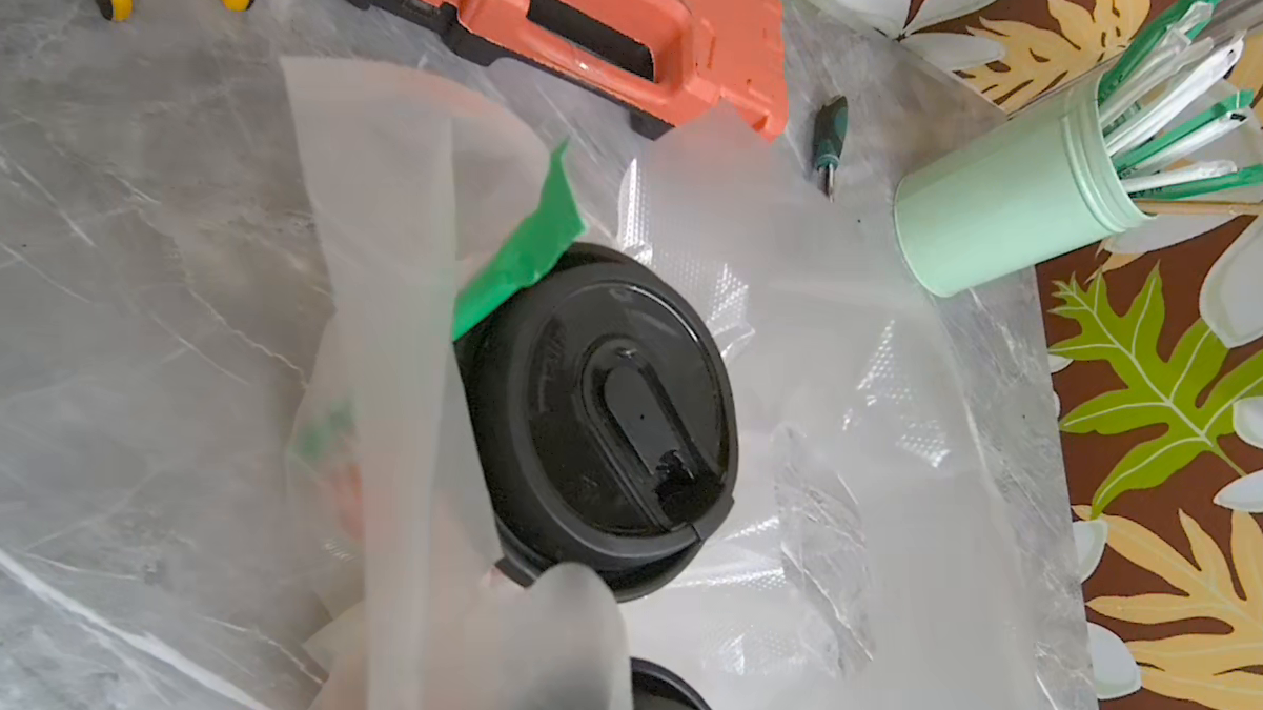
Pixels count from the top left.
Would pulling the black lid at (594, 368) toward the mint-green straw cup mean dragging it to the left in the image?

No

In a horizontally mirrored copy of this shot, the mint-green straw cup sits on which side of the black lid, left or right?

Left

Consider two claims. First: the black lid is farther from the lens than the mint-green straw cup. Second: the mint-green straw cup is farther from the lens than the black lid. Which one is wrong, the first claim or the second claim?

The first claim

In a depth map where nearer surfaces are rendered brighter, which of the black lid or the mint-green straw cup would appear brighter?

The black lid

